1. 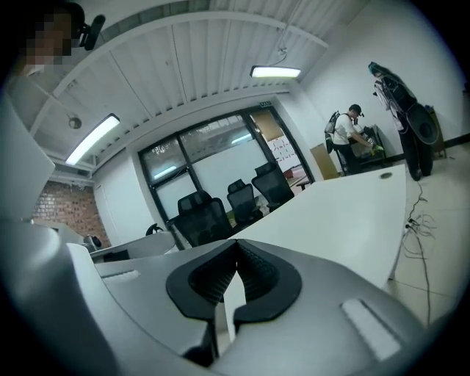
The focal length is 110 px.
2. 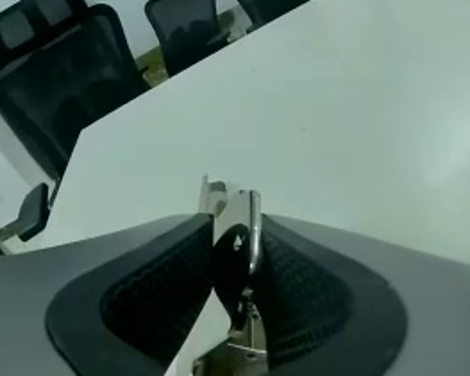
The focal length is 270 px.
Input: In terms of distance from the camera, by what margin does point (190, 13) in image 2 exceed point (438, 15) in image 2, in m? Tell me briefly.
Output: About 1.08 meters further away.
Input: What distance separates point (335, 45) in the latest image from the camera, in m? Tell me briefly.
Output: Around 0.29 meters.
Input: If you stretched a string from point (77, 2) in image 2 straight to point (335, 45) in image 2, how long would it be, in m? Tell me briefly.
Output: Estimated: 0.86 meters.
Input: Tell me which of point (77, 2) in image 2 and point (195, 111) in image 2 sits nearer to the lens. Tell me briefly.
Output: It looks like point (195, 111) in image 2 is nearer.
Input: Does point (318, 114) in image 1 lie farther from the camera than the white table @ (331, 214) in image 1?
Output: Yes.
